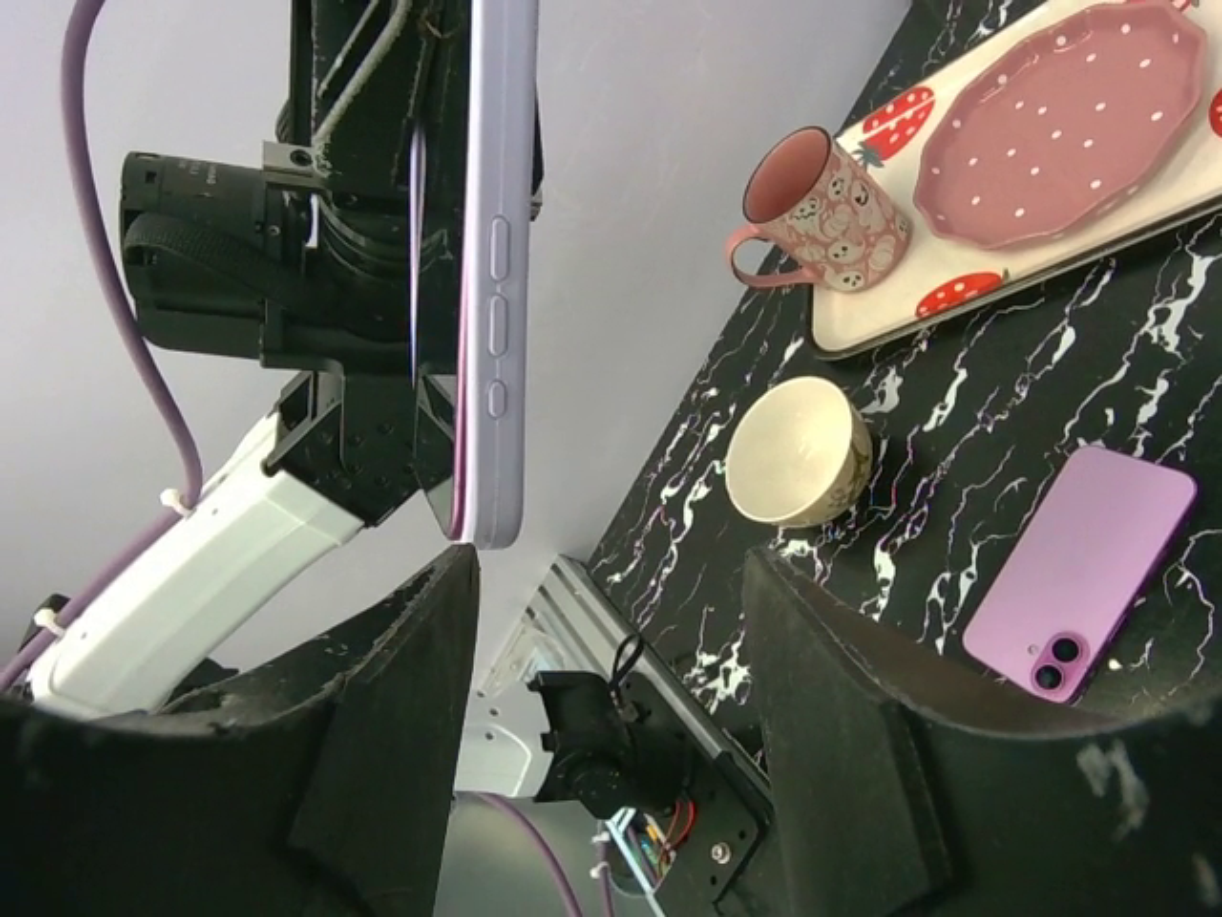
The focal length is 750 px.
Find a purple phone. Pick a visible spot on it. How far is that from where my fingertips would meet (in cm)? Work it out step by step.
Where the fingertips would meet: at (609, 564), depth ≈ 14.9 cm
Purple phone: at (1114, 507), depth ≈ 42.3 cm
Forward = object depth − fingertip depth = 42.3 − 14.9 = 27.4 cm
Right of the fingertips ≈ 28.5 cm
Down from the fingertips ≈ 0.4 cm
Total distance = √(forward² + right² + down²) = √(27.4² + 28.5² + 0.4²) = 39.5 cm
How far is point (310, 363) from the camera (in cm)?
29.7
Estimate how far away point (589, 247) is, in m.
0.737
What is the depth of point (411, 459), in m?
0.325
